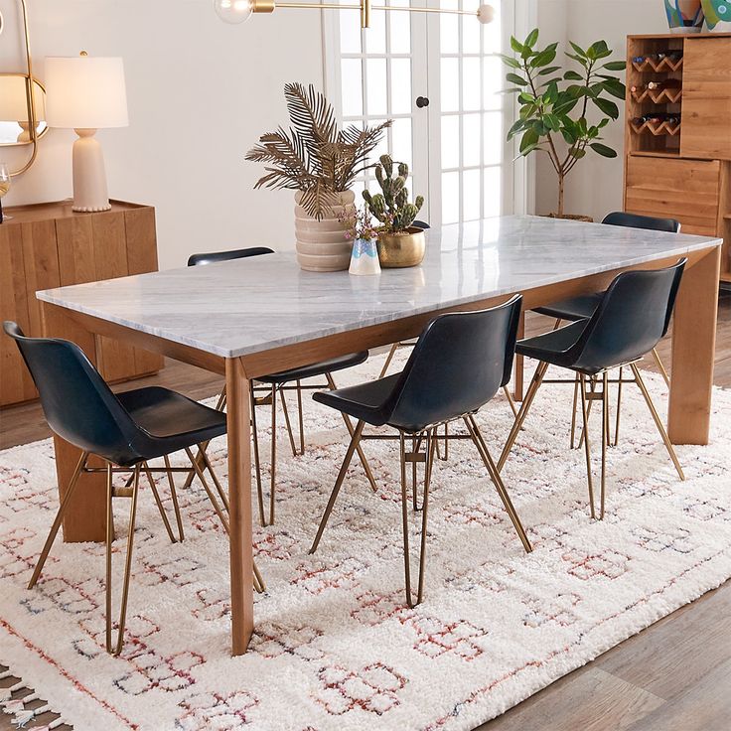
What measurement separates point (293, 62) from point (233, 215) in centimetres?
96

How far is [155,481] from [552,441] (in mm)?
1537

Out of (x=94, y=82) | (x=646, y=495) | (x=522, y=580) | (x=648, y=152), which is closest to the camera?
(x=522, y=580)

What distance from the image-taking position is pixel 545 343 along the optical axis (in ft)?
12.1

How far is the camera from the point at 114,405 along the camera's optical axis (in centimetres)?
258

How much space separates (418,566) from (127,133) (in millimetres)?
3246

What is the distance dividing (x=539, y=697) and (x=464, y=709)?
0.20m

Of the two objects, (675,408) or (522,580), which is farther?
(675,408)

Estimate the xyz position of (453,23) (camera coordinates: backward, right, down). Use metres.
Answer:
(-7.00, 0.59, -2.30)

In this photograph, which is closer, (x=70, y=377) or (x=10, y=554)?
(x=70, y=377)

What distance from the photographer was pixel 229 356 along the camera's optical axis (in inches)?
96.5

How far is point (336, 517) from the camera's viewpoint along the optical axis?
344 cm

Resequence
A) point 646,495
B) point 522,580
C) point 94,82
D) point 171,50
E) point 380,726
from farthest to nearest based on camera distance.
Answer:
1. point 171,50
2. point 94,82
3. point 646,495
4. point 522,580
5. point 380,726

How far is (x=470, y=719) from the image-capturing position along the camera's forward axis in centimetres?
235

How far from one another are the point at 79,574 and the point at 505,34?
5512 mm

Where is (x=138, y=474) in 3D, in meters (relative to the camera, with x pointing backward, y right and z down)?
(-2.75, -0.60, 0.29)

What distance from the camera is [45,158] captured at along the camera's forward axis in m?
5.12

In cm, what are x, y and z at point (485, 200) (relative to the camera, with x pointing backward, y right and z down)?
(-755, 87, -120)

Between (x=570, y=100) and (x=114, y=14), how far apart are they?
3133 mm

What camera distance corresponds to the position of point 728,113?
6.02 m

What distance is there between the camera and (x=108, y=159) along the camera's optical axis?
536 cm

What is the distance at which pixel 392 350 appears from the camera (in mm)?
4273
